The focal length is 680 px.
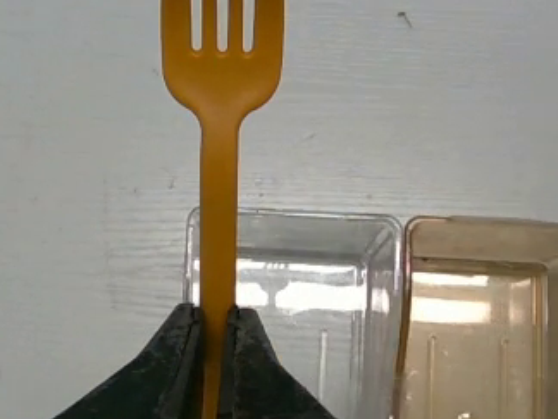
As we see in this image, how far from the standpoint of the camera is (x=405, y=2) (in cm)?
34.2

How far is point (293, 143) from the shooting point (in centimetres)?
32.8

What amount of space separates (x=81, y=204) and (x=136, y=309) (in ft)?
0.191

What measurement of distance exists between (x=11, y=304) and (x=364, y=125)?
7.43 inches

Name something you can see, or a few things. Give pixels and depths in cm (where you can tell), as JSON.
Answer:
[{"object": "clear bin", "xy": [297, 219]}, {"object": "tan bin", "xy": [515, 228], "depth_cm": 25.6}, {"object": "orange fork", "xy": [217, 52], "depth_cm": 13.3}]

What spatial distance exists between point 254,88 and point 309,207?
7.40 inches

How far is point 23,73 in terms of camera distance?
13.29 inches

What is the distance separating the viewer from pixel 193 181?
324 millimetres

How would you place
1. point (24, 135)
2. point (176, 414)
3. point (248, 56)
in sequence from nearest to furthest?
point (176, 414) → point (248, 56) → point (24, 135)

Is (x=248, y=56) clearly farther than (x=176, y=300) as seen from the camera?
No

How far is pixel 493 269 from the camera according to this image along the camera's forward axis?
1.026 feet

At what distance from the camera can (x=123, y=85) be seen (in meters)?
0.335

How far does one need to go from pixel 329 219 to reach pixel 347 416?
101 millimetres

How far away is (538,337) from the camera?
306 millimetres

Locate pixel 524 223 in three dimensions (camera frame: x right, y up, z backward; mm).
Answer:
(90, -5, -252)

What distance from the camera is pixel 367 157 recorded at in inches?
12.83

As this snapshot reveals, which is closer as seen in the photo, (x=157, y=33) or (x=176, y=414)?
(x=176, y=414)

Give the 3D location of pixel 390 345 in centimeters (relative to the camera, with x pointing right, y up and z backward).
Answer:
(4.5, -5.5, -27.4)
